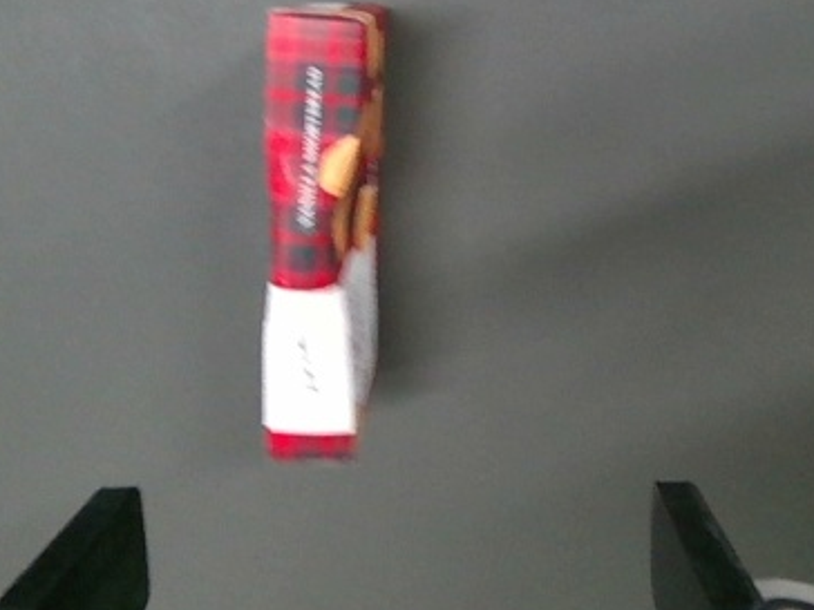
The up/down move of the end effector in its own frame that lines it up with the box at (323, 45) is 8.8 centimetres up.
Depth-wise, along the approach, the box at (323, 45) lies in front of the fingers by 21.1 centimetres.
